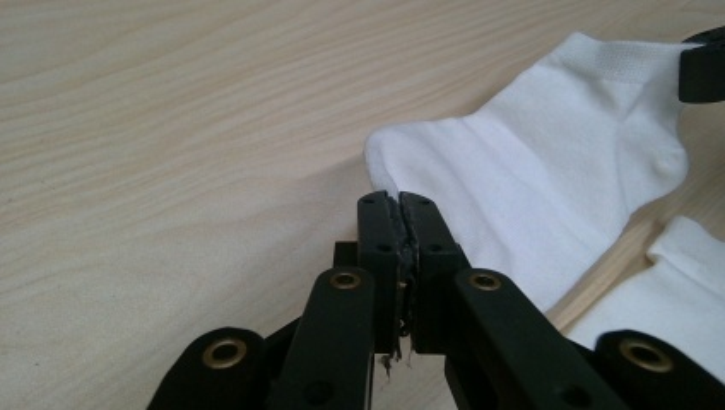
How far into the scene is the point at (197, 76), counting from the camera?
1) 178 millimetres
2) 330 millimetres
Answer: 1
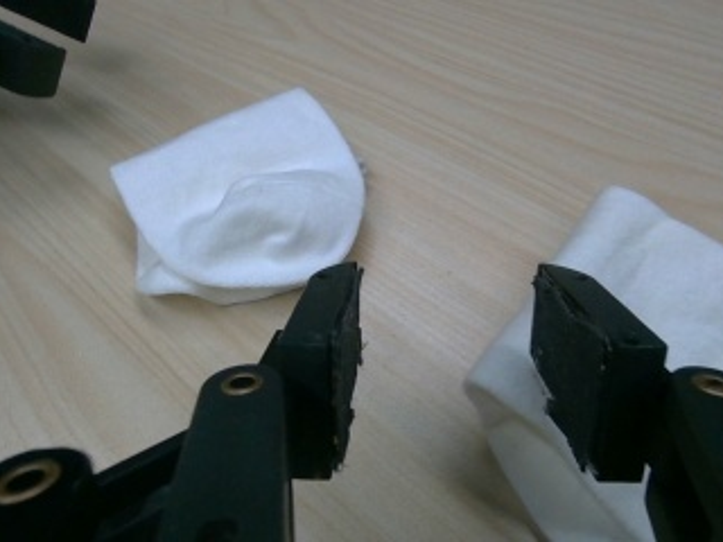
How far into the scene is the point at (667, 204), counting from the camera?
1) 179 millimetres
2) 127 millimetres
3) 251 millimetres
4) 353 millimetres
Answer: 1
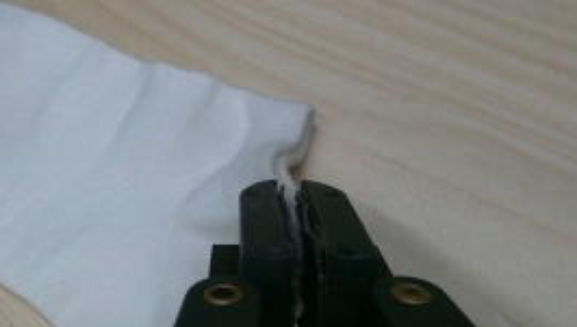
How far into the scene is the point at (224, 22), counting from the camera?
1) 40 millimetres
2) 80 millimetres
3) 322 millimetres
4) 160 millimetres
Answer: 4
